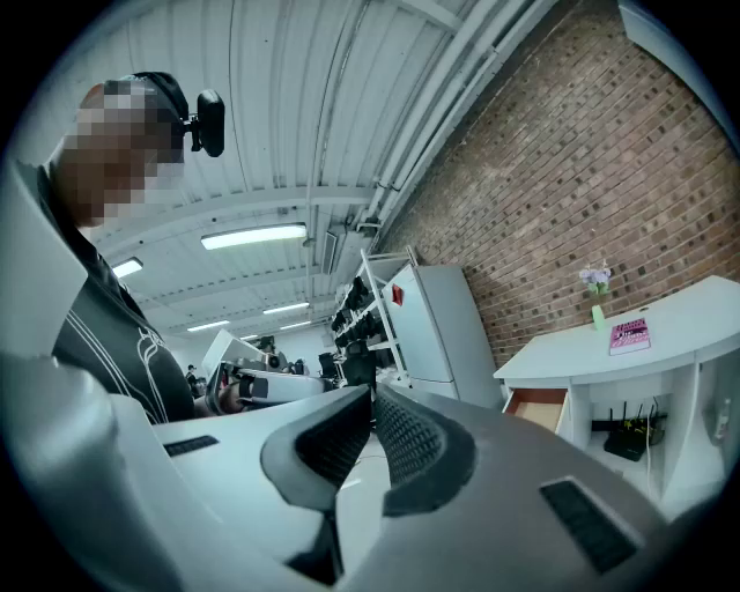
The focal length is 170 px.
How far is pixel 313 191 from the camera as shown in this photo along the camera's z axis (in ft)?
6.037

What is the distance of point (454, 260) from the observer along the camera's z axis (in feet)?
5.281

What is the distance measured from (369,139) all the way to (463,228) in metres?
1.374

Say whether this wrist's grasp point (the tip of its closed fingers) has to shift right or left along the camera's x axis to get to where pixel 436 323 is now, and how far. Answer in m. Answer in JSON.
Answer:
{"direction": "right", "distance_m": 0.446}

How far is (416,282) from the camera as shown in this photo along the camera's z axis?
1.218 metres

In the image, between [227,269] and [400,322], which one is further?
[227,269]

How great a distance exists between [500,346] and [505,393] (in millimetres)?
438

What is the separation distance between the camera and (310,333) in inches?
162.22

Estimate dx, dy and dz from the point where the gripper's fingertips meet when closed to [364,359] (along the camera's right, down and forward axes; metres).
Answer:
(-0.099, 0.641, 1.745)

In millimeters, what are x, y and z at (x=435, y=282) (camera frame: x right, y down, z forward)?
(472, -106, 1297)

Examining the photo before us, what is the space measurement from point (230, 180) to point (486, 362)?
3.064m

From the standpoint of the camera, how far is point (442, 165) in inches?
56.81

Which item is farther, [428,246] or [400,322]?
[428,246]

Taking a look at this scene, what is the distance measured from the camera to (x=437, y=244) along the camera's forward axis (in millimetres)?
1774

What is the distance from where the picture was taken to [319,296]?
440.5cm

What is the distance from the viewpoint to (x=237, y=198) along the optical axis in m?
1.493

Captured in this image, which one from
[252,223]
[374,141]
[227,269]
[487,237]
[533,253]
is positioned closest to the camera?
[533,253]

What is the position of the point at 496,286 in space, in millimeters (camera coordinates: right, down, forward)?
(1006, -85, 1256)

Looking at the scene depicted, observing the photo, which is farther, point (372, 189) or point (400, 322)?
point (372, 189)

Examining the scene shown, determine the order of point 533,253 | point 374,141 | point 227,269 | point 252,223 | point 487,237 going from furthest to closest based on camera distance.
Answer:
1. point 227,269
2. point 252,223
3. point 374,141
4. point 487,237
5. point 533,253

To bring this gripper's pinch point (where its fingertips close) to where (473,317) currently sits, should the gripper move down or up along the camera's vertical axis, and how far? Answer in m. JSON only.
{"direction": "down", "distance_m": 0.124}

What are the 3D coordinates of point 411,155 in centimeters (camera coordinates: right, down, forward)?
(35.7, -137.3, 139.7)

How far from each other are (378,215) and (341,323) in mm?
2195

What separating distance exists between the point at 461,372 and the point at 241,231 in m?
2.520

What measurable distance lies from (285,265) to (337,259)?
43.61 inches

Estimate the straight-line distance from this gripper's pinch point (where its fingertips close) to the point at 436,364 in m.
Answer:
1.229

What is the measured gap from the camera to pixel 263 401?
0.132 meters
